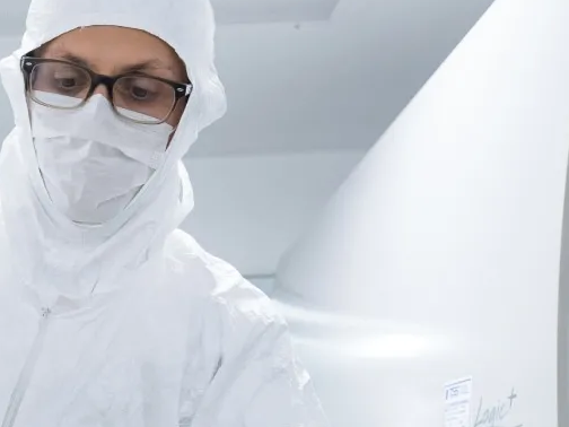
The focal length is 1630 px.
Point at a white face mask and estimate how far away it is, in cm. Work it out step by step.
Location: (95, 158)
Edge pixels: (35, 146), (157, 168)
Apparent size = √((157 - 35)² + (168 - 146)²) = 124 px
Physical size ≈ 11.3 cm
Distance from the camera = focal length × physical size / apparent size = 1630 × 11.3 / 124 = 148.5 cm
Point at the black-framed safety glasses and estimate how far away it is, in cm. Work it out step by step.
Location: (86, 84)
Edge pixels: (25, 77), (187, 97)
Apparent size = √((187 - 25)² + (97 - 77)²) = 163 px
Physical size ≈ 15.1 cm
Distance from the camera = focal length × physical size / apparent size = 1630 × 15.1 / 163 = 151.0 cm
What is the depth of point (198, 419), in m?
1.443
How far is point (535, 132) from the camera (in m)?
1.762
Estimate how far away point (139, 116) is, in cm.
148.4
